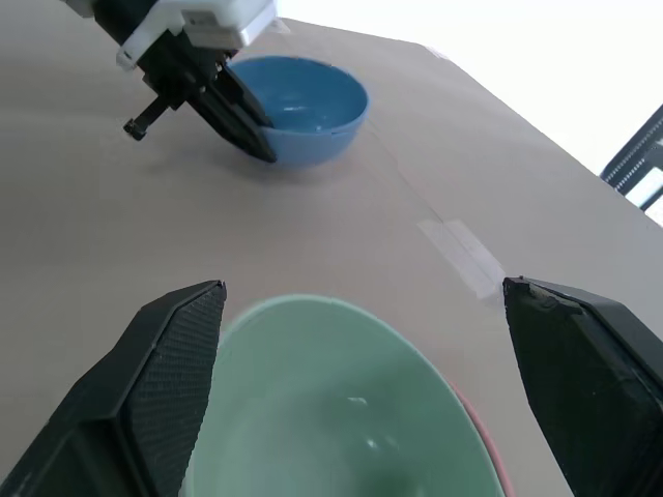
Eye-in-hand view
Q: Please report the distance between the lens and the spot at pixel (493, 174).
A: 51.4 cm.
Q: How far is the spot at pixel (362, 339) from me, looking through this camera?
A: 20.5 cm.
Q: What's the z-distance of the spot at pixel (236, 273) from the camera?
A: 26.4 cm.
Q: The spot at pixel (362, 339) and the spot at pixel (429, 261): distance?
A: 16.2 cm.
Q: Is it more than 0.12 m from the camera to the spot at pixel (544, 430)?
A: No.
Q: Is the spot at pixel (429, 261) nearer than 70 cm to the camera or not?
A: Yes.
